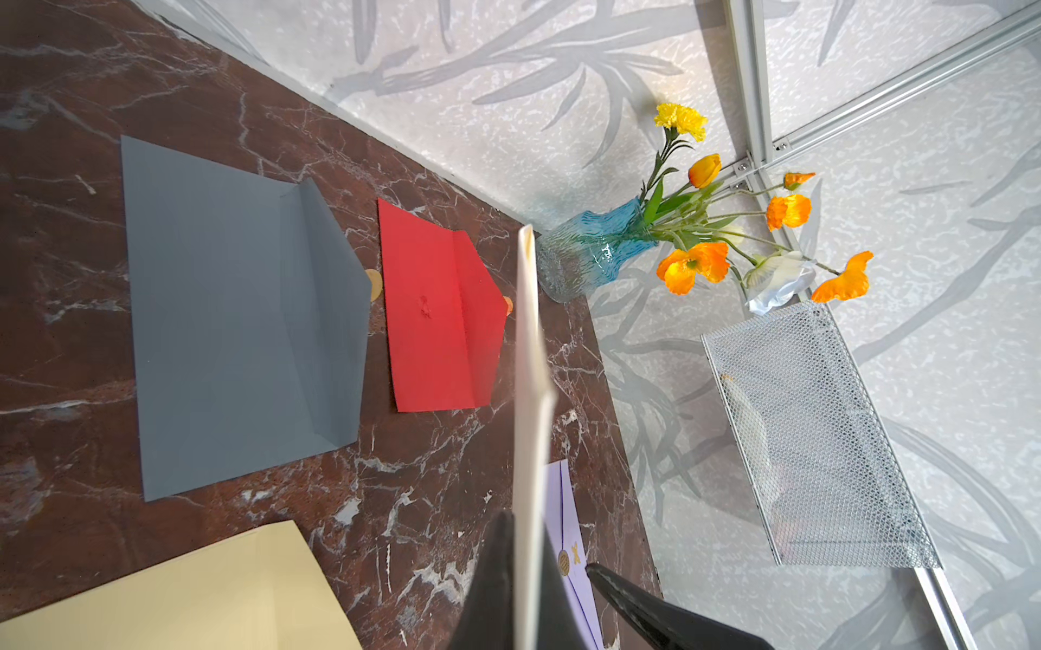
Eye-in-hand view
Please report the distance between the lens and the paper at x=446, y=305.
A: 10.5 in
B: 17.1 in
Answer: B
What's the physical length of the grey envelope?
A: 8.6 in
B: 4.2 in
Answer: A
From where this photo was taken, how far away is the grey envelope?
A: 19.3 in
B: 3.4 in
C: 10.8 in
D: 6.0 in
Answer: C
